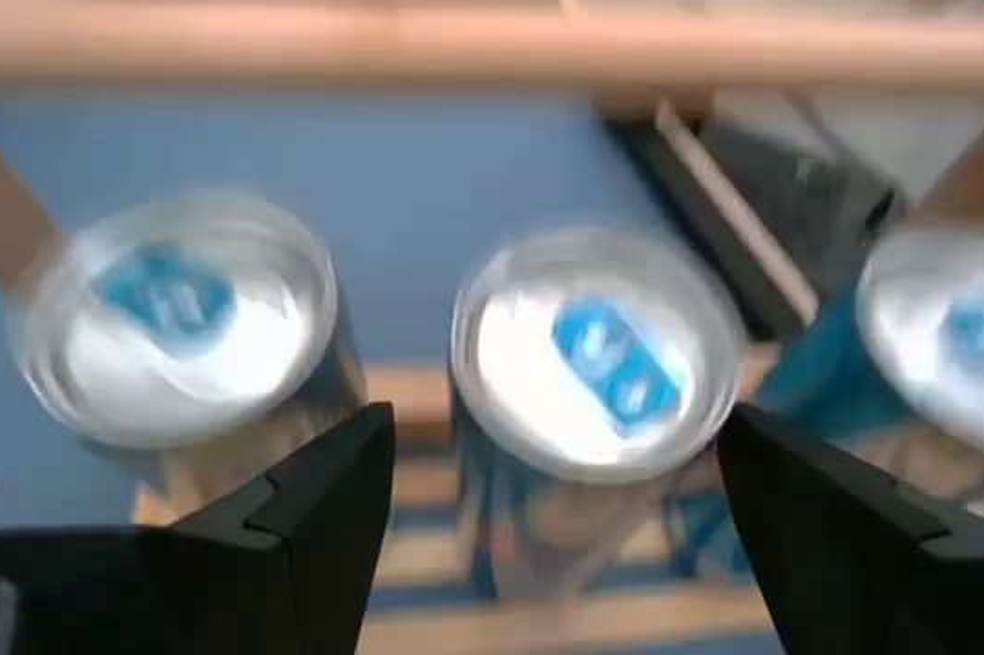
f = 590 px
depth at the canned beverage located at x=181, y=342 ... 0.100 m
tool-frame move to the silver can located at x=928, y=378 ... 0.066 m to the right, 0.010 m up, 0.001 m forward
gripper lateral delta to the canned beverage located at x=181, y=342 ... 0.066 m to the left
